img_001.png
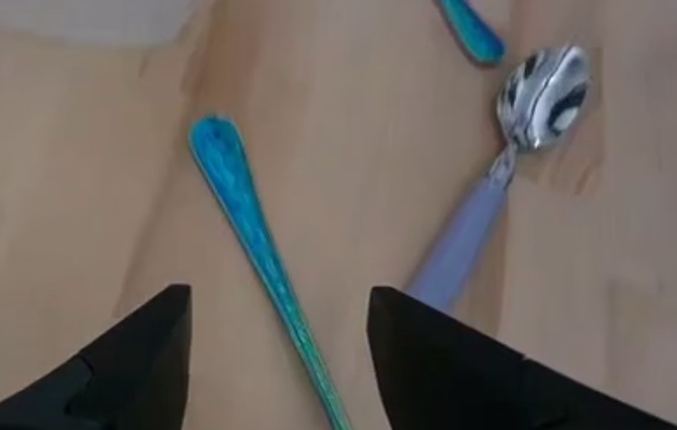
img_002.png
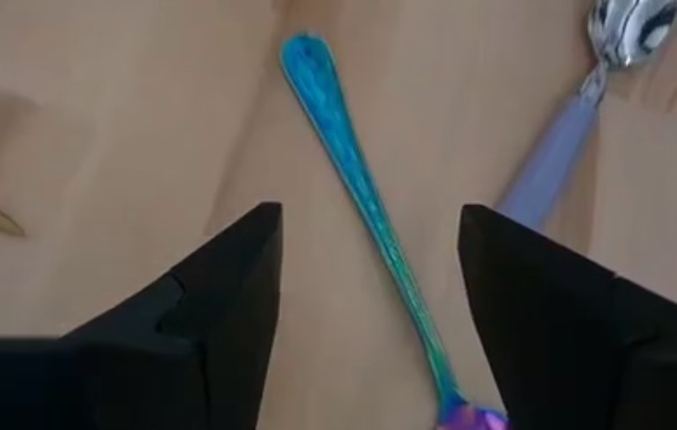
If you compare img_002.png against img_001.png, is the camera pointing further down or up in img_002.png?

down

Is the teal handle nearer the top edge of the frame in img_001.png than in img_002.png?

no

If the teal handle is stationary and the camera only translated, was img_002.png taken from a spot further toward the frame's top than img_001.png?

no

